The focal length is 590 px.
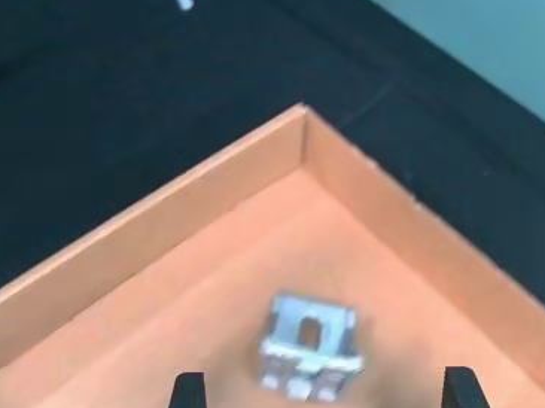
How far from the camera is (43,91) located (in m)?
0.318

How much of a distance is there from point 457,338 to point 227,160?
12.6 cm

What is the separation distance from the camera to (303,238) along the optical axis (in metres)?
0.275

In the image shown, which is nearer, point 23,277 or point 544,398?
point 23,277

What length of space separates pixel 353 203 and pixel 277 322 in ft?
0.227

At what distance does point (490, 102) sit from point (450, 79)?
0.087 feet

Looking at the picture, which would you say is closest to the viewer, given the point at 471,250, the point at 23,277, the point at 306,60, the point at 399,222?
the point at 23,277

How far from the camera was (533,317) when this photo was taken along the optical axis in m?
0.227

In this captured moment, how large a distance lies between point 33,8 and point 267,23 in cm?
14.2

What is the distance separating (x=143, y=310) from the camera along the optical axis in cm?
24.9

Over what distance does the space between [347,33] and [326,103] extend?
0.200 feet

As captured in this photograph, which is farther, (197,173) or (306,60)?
(306,60)

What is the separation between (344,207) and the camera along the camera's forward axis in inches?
11.22

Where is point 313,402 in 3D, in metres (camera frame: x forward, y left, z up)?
(0.232, -0.016, -0.079)

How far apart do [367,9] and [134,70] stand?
0.152m

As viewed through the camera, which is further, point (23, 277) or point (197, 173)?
point (197, 173)

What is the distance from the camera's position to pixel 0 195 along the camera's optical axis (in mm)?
280

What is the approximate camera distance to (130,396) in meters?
0.229

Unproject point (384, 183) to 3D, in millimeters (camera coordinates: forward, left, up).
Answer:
(253, -49, 9)

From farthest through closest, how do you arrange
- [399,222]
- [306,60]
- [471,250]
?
[306,60], [399,222], [471,250]

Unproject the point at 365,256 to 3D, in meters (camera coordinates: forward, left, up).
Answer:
(0.272, -0.043, -0.025)

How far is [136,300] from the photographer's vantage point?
25.2cm

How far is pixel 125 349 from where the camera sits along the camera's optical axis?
0.784 ft
